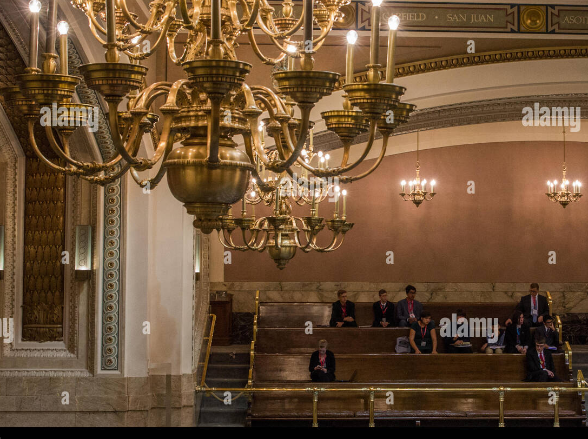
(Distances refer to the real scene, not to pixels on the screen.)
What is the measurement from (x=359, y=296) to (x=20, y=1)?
891 centimetres

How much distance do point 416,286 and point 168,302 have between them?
651cm

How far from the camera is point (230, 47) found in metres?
3.17

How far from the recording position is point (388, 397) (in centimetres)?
949

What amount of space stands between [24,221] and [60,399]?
1663 mm

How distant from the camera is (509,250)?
14305 mm

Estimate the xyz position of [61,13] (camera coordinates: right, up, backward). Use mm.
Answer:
(-1661, 1478, -6366)

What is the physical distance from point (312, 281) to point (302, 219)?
8672 millimetres

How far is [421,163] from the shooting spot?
14374mm

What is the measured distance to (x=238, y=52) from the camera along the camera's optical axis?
841 centimetres

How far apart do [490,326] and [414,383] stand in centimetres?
345

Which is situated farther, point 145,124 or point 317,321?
point 317,321

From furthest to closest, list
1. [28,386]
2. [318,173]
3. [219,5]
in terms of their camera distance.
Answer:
1. [28,386]
2. [318,173]
3. [219,5]

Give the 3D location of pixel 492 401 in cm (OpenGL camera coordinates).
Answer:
(209, -192, -932)

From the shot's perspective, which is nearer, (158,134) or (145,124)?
(145,124)

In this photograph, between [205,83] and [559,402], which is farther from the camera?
[559,402]

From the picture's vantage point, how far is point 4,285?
8.14 metres

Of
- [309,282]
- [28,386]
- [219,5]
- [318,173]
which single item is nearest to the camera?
[219,5]

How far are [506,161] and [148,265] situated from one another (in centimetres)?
784

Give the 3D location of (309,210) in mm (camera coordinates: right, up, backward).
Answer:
(250, 151, -14091)

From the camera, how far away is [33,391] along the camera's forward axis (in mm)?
8078

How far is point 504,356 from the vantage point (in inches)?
399

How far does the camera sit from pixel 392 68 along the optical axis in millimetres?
2944
